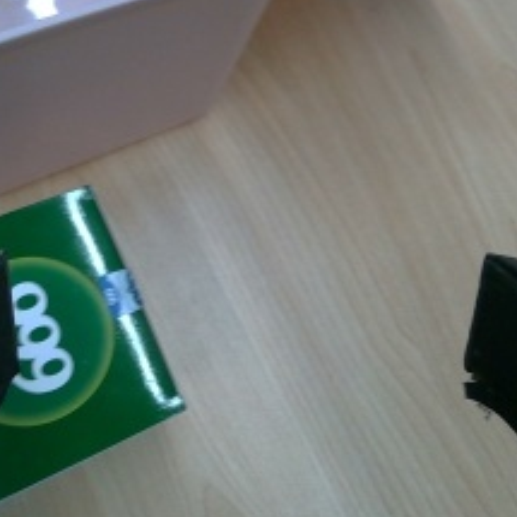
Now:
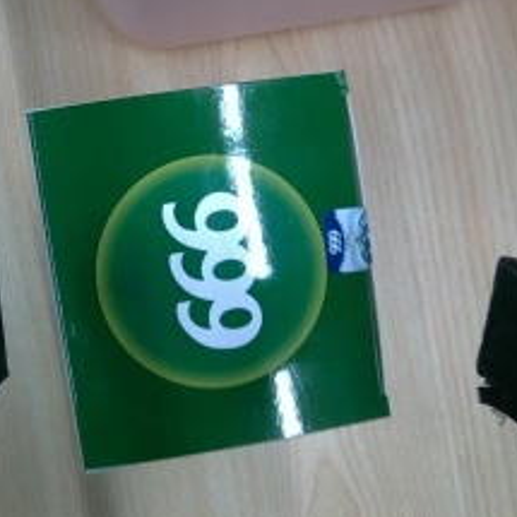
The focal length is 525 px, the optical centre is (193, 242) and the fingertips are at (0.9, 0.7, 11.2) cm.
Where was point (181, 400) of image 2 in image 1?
[26, 438]
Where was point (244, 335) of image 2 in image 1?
[62, 377]
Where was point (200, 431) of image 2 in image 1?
[45, 458]
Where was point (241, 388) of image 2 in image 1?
[69, 417]
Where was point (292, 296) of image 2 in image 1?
[90, 341]
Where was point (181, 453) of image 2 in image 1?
[36, 480]
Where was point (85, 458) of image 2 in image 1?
out of view
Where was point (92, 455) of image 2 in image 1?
out of view
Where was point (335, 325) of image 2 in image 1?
[127, 355]
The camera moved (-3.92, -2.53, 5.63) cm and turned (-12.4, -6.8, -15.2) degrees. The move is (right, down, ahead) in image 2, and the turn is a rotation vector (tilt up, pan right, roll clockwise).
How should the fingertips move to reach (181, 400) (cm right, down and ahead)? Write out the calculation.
Match in image 1: (26, 438)
Lens distortion: small
With the camera's turn undone = (26, 438) rotated by (12.4, 6.8, 15.2) degrees = (71, 275)
Parallax in y = 275 - 400 = -125 px
Pixels from centre = 275 - 242 = 33 px
Depth = (focal length * move down - pixels from centre * move ahead) / parallax = (525 * (-2.53) - 33 * 5.63) / (-125) = (-1328.25 - 185.79) / (-125) = -1514.04 / (-125) = 12.1 cm
Right of the camera = (x - centre x) * depth / focal length = (181 - 193) * 12.1 / 525 = -0.3 cm
Down from the camera = (y - centre y) * depth / focal length = (400 - 242) * 12.1 / 525 = 3.6 cm
From the fingertips = (right, down, depth) - fingertips = (-0.3, 3.6, 12.1) - (0.9, 0.7, 11.2) = (-1.2, 2.9, 0.9) cm
If I closed now, would that point be between the fingertips? no
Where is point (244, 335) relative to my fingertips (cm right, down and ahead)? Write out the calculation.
Match in image 1: (62, 377)
Lens distortion: small
With the camera's turn undone = (62, 377) rotated by (12.4, 6.8, 15.2) degrees = (114, 231)
Parallax in x = 114 - 244 = -130 px
Pixels from centre = 114 - 193 = -79 px
Depth = (focal length * move right - pixels from centre * move ahead) / parallax = (525 * (-3.92) - (-79) * 5.63) / (-130) = (-2058 - (-444.77)) / (-130) = -1613.23 / (-130) = 12.4 cm
Right of the camera = (x - centre x) * depth / focal length = (244 - 193) * 12.4 / 525 = 1.2 cm
Down from the camera = (y - centre y) * depth / focal length = (335 - 242) * 12.4 / 525 = 2.2 cm
From the fingertips = (right, down, depth) - fingertips = (1.2, 2.2, 12.4) - (0.9, 0.7, 11.2) = (0.3, 1.5, 1.2) cm
If I closed now, would that point be between the fingertips? no
